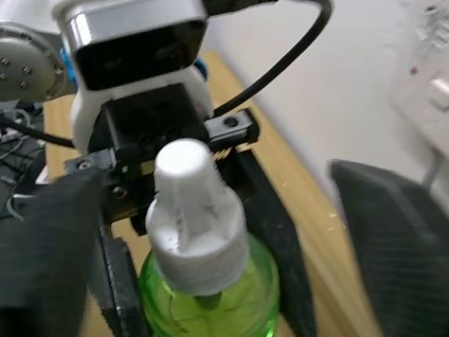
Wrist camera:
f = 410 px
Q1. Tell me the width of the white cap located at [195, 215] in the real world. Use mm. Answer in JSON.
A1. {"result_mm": 25}

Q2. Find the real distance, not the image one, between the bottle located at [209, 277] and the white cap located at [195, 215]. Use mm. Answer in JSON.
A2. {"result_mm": 19}

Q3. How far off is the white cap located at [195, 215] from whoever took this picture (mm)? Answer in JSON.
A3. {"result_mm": 102}

